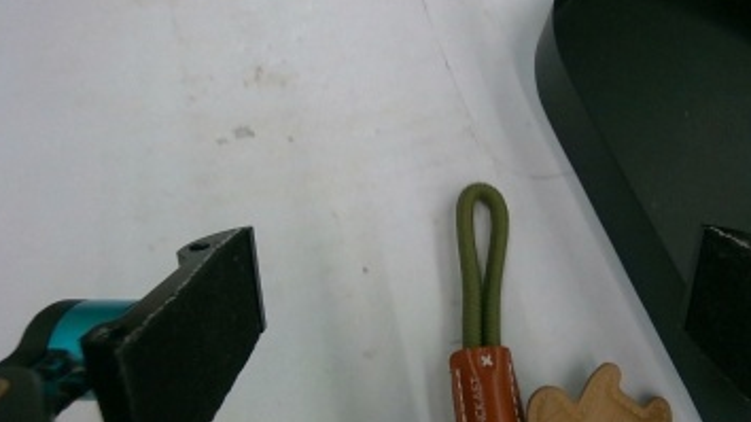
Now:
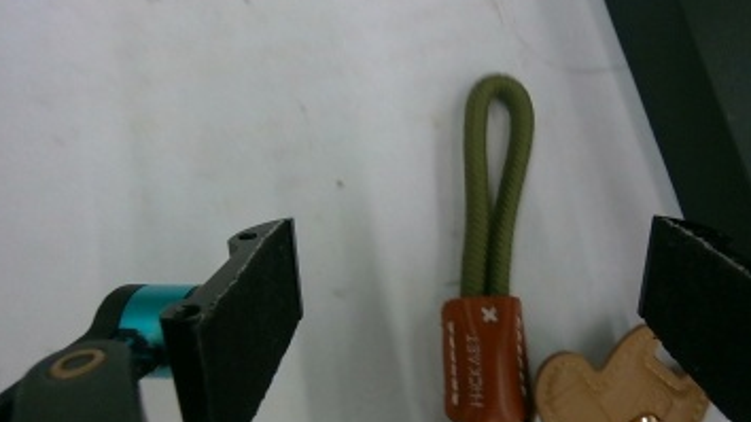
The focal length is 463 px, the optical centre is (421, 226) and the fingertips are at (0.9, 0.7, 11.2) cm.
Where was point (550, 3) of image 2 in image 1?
[513, 130]
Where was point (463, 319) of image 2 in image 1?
[466, 365]
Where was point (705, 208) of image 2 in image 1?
[644, 274]
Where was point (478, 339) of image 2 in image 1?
[480, 380]
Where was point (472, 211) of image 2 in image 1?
[467, 283]
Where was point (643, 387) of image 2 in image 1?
[614, 414]
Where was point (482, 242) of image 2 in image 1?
[477, 307]
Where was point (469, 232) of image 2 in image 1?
[466, 300]
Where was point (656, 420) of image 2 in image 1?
out of view
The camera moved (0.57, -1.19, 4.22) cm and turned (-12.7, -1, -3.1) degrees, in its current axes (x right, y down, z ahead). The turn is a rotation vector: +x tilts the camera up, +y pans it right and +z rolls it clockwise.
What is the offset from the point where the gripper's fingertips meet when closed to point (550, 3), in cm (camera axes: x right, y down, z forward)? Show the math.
In image 1: (513, 130)
Lens distortion: small, but the parallax is too slight for a reliable depth
Depth by eye ≈ 15.5 cm
Right of the camera = (x - centre x) × depth / focal length = (550 - 421) × 15.5 / 463 = 4.3 cm
Down from the camera = (y - centre y) × depth / focal length = (3 - 226) × 15.5 / 463 = -7.5 cm
Offset = (right, down, depth) - fingertips = (4.3, -7.5, 15.5) - (0.9, 0.7, 11.2) = (3.4, -8.2, 4.3) cm
Between the fingers? no
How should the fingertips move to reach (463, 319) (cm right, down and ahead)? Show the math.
In image 1: (466, 365)
Lens distortion: small
Corrected for the turn = (466, 365) rotated by (12.7, 1, 3.1) degrees = (468, 261)
Disparity in y = 261 - 319 = -58 px
Pixels from centre = 261 - 226 = 35 px
Depth = (focal length × move down - pixels from centre × move ahead) / disparity = (463 × (-1.19) - 35 × 4.22) / (-58) = (-550.97 - 147.7) / (-58) = -698.67 / (-58) = 12.0 cm
Right of the camera = (x - centre x) × depth / focal length = (463 - 421) × 12.0 / 463 = 1.1 cm
Down from the camera = (y - centre y) × depth / focal length = (319 - 226) × 12.0 / 463 = 2.4 cm
Offset = (right, down, depth) - fingertips = (1.1, 2.4, 12.0) - (0.9, 0.7, 11.2) = (0.2, 1.7, 0.8) cm
Between the fingers? no
